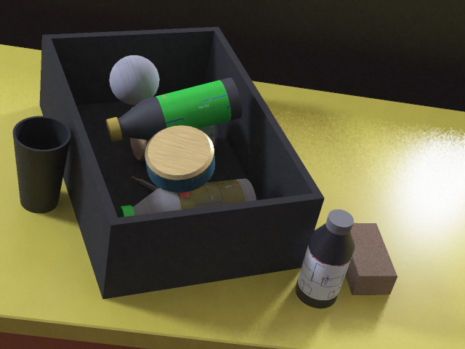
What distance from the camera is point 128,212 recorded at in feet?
3.521

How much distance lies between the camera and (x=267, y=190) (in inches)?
46.41

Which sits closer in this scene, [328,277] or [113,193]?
[328,277]

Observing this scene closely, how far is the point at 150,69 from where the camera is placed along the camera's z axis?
1.174m

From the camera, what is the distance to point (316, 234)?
1036 millimetres

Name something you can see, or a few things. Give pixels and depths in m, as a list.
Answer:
- box (370, 262): 1.104 m
- cup (41, 163): 1.059 m

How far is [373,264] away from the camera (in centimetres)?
110.3

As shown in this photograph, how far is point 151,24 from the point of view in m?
1.510

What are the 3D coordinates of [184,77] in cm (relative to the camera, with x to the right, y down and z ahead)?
(-7.3, -14.6, 133.7)

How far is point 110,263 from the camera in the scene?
996mm

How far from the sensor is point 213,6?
4.879 feet

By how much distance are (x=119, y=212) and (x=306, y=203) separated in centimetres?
23.0

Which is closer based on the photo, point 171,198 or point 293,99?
point 171,198

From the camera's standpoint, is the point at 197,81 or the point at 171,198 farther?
the point at 197,81

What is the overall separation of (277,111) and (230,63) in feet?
0.518

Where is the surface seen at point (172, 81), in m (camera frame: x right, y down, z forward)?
(-0.090, -0.141, 1.334)

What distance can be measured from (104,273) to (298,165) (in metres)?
0.272

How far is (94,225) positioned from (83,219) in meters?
0.058
